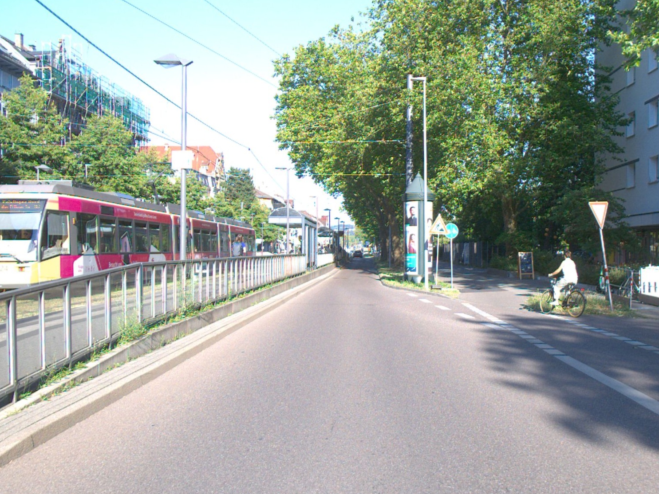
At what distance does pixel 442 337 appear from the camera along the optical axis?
46.2ft

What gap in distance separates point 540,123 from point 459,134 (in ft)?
19.1

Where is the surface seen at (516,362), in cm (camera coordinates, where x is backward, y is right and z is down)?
(-1079, 283, 167)

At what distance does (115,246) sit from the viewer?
2582cm

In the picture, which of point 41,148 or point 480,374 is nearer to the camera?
point 480,374

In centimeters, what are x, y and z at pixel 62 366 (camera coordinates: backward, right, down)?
(-834, -306, 130)

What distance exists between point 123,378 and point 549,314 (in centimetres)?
1494

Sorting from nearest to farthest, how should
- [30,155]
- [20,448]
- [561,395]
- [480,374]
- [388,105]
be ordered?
[20,448] < [561,395] < [480,374] < [388,105] < [30,155]

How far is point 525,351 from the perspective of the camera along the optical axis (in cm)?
1203

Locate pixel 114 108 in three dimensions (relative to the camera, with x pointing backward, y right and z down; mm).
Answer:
(-76900, -22829, -14022)

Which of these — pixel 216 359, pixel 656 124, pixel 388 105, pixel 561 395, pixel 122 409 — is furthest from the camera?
pixel 388 105

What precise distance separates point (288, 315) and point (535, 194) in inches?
1087

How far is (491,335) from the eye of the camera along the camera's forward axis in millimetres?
14492

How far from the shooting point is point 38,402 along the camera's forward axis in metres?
6.86

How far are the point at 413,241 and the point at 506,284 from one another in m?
4.94

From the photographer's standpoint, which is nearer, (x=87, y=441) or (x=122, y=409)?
(x=87, y=441)

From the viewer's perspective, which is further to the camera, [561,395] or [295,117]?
[295,117]

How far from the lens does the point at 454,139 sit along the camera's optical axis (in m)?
41.9

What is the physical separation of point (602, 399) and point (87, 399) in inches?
218

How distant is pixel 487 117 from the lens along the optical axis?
130ft

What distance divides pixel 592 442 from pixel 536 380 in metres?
3.20

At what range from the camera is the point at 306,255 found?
37347 millimetres

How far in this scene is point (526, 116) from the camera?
40.0 meters
